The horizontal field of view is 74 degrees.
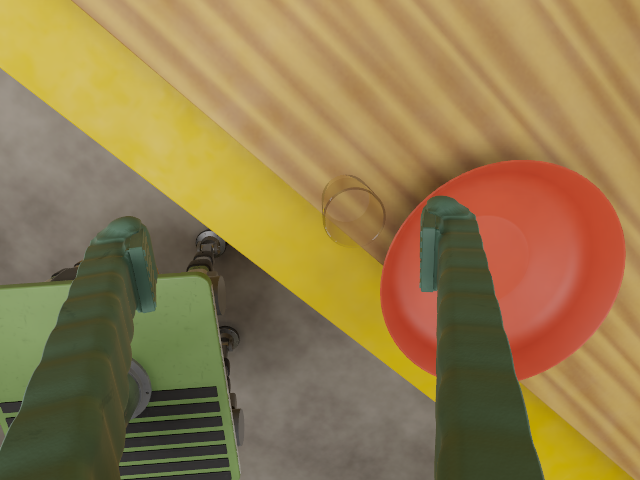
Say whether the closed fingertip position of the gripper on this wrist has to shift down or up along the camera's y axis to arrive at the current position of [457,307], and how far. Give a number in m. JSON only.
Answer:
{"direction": "down", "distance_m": 0.019}

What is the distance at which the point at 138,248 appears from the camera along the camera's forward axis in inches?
7.41

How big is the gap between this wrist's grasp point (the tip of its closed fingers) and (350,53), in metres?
0.274

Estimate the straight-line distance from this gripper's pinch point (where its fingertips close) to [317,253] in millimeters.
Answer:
330

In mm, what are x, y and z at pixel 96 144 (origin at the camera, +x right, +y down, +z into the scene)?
(-665, -284, 1272)

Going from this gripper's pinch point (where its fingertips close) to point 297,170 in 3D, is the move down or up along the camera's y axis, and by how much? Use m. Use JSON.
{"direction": "up", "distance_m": 0.076}

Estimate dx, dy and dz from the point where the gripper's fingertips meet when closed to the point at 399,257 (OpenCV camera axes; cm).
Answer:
(10.7, 1.9, 24.8)

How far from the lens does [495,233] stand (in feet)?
1.617

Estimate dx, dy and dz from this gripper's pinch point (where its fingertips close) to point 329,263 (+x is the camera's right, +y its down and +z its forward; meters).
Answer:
(0.030, 0.031, 0.335)

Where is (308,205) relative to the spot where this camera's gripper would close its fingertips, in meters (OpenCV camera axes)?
(0.003, -0.044, 0.307)

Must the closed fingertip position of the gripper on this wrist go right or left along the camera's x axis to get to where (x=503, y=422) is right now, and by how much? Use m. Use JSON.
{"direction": "right", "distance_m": 0.054}

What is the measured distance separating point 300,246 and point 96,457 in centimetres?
47.2

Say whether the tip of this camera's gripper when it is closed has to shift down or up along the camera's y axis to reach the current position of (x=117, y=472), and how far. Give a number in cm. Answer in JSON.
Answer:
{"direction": "down", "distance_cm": 5.5}

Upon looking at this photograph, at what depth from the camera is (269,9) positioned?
16.17 inches

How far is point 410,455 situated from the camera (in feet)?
5.710

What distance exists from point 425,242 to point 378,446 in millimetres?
1743

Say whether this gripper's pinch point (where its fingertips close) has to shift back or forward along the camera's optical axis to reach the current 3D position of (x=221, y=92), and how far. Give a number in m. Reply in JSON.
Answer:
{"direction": "forward", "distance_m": 0.201}

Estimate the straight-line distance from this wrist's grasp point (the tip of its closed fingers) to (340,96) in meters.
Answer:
0.258

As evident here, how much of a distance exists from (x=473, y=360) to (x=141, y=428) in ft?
3.523

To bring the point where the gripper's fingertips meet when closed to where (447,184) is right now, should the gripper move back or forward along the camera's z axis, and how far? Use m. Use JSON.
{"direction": "forward", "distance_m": 0.177}
